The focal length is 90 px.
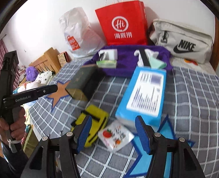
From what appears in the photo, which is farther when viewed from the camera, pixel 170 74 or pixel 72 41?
pixel 72 41

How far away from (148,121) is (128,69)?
18.5 cm

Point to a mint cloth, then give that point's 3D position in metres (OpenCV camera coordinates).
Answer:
(157, 63), at (0.156, -0.084, 0.254)

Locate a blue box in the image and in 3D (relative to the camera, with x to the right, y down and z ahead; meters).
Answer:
(143,94), at (0.071, 0.011, 0.175)

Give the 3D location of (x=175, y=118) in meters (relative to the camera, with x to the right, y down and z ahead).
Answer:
(0.163, 0.070, 0.164)

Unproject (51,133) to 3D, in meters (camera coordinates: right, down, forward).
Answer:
(-0.206, 0.148, 0.231)

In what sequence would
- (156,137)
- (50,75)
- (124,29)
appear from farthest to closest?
(50,75)
(124,29)
(156,137)

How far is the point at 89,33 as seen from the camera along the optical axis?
417 millimetres

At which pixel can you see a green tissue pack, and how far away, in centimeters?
[106,63], 31.6 centimeters

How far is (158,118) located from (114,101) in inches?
5.56

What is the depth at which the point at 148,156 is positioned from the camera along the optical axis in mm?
132

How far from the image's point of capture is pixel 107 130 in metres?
0.190

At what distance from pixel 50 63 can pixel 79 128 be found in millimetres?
1119

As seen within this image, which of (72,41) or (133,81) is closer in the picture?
(133,81)

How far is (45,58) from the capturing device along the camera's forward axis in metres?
0.863

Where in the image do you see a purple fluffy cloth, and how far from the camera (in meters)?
(126, 63), 0.354 meters

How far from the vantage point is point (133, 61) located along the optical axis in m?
0.358

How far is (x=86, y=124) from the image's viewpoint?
91 mm

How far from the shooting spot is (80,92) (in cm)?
25.1

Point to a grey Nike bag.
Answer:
(182, 40)

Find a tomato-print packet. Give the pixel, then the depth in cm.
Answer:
(116,136), 17.8 cm

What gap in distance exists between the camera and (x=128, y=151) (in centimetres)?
15.2

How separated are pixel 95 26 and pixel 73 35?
0.197m
